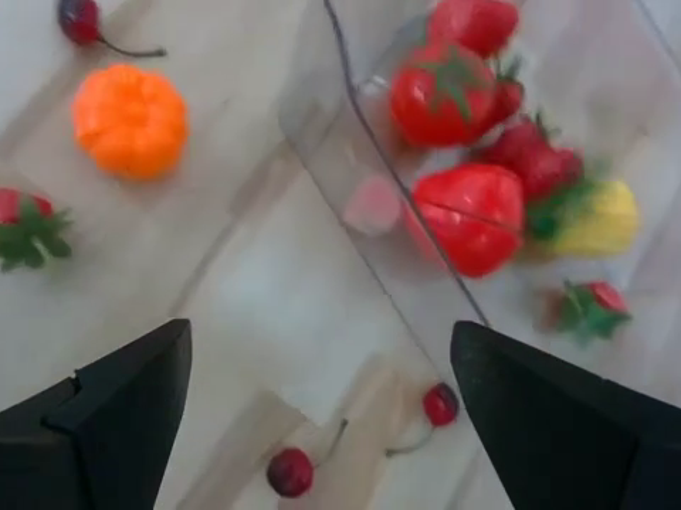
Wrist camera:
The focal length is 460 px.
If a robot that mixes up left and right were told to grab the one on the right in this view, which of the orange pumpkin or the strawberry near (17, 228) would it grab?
The strawberry.
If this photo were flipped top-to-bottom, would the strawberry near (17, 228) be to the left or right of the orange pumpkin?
Left.
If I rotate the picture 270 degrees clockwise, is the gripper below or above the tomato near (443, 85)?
Below.
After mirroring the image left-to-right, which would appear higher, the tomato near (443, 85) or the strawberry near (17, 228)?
The tomato.
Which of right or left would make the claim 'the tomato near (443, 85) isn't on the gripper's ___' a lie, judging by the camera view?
Right.
